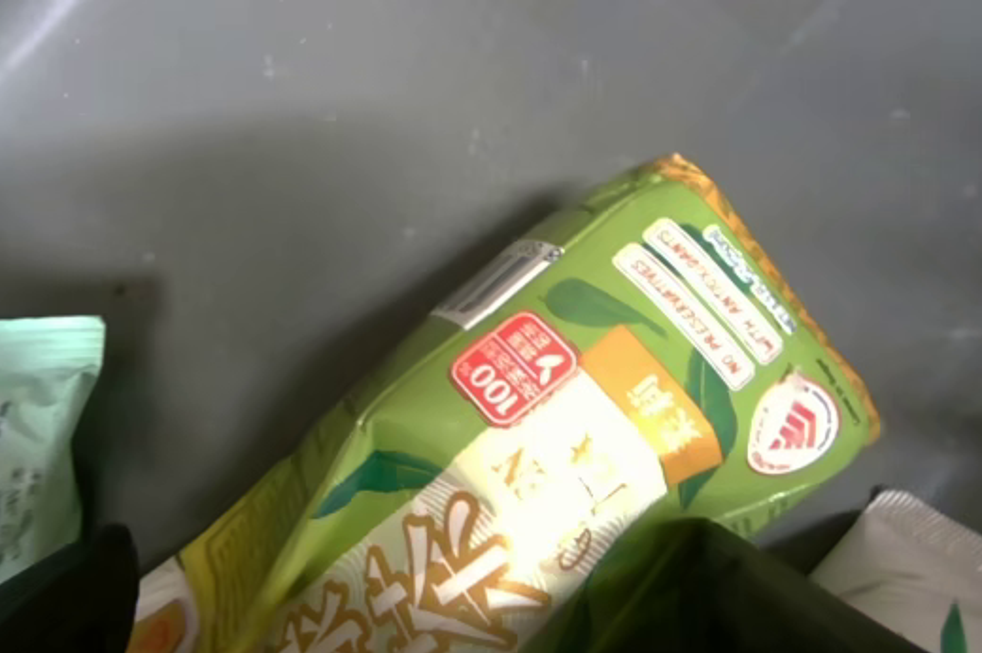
hand-frame displacement to the green pouch near (397, 519): Right: 0.1cm; up: 1.5cm; back: 0.8cm
